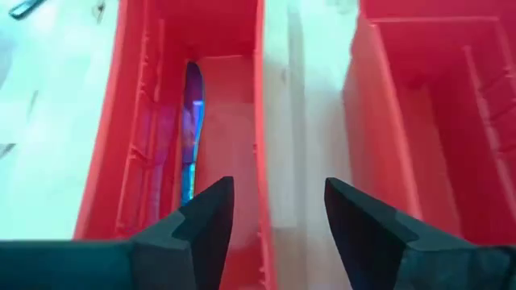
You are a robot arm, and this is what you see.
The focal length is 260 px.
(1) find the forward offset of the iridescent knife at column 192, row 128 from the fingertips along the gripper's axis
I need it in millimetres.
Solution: 133
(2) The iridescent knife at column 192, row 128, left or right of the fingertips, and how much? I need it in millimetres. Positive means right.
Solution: -69
